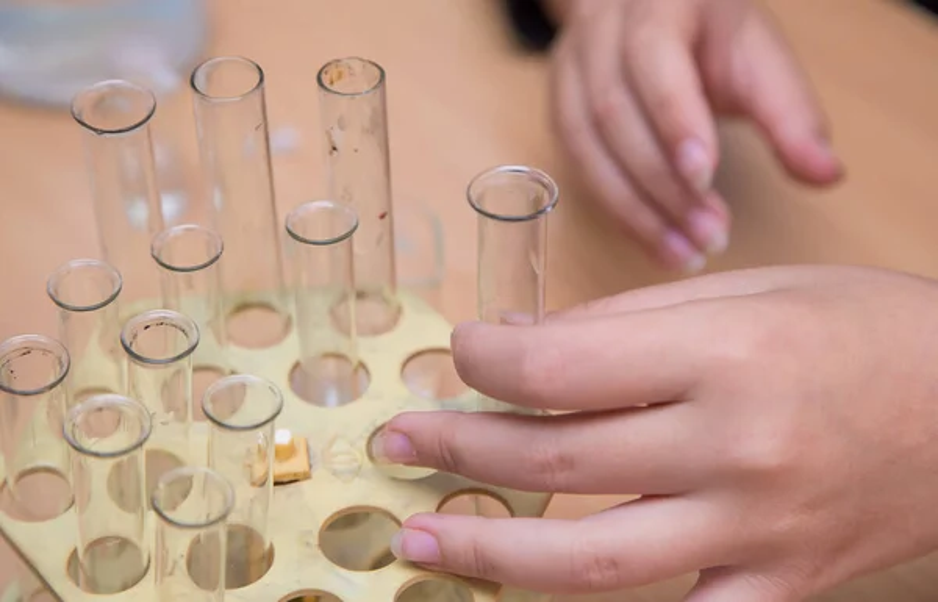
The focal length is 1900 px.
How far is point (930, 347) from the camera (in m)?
0.42
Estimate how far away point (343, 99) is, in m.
0.45
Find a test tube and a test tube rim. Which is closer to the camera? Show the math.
Test tube: pixel (241, 191), depth: about 46.5 cm
Test tube rim: pixel (515, 169), depth: about 41.9 cm
Depths: 41.9 < 46.5
Closer: test tube rim
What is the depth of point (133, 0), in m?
0.56
